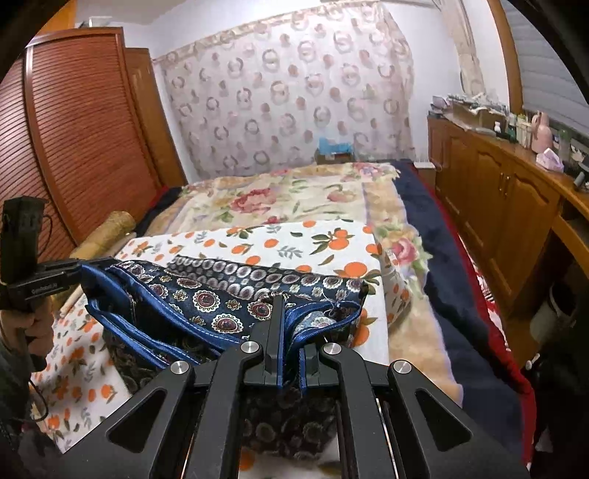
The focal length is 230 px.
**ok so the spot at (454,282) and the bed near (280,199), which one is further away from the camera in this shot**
the bed near (280,199)

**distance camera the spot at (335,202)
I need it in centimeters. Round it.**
98cm

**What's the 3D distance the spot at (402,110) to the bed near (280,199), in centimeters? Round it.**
143cm

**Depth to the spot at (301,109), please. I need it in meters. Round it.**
1.73m

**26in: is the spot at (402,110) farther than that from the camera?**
yes

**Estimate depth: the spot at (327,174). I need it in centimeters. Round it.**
123cm

